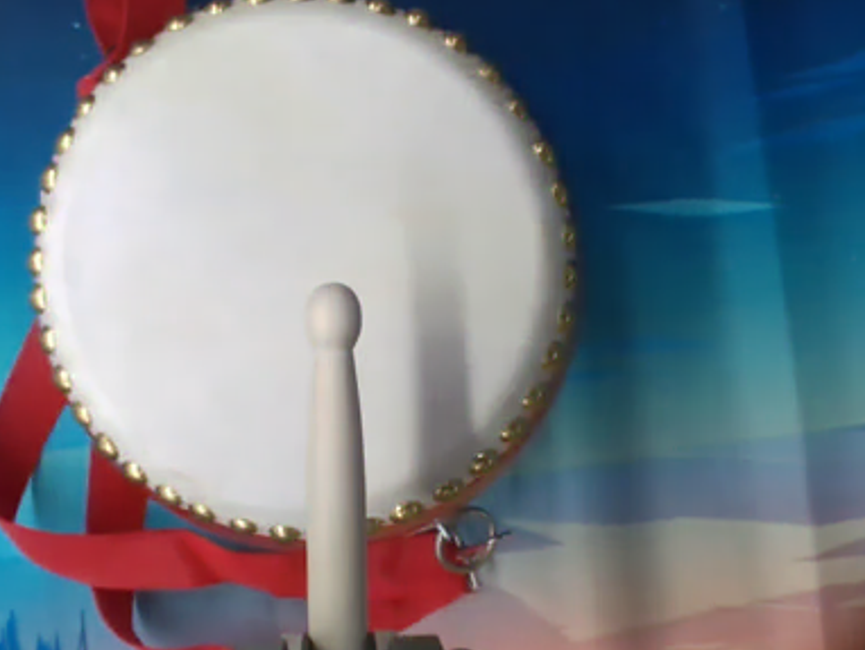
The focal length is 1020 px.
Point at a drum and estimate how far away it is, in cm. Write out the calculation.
Position in the image: (300, 150)
Edge pixels: (37, 279), (573, 251)
Size in the image = √((573 − 37)² + (279 − 251)²) = 537 px
Real size ≈ 16.2 cm
Depth = focal length × real size / size in the image = 1020 × 16.2 / 537 = 30.8 cm
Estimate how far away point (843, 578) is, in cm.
41.0
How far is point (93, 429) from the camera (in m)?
0.31
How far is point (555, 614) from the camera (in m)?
0.41
